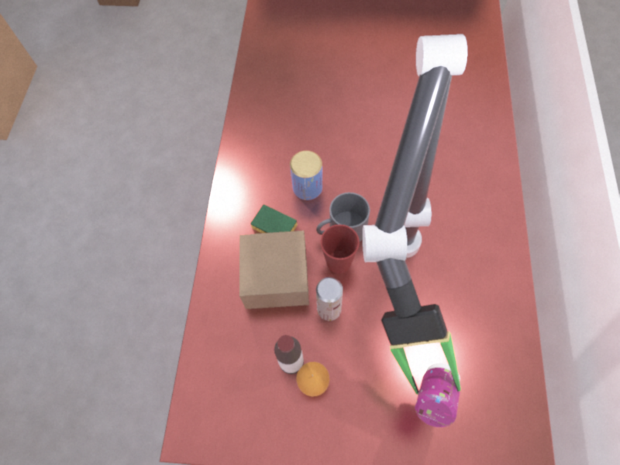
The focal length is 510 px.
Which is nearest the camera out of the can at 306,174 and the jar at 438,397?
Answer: The jar
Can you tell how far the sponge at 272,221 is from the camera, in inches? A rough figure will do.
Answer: About 47 inches
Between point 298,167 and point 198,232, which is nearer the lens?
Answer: Point 298,167
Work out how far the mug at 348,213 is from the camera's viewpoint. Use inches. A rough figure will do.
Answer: About 48 inches
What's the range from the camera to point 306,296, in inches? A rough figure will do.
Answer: About 42 inches
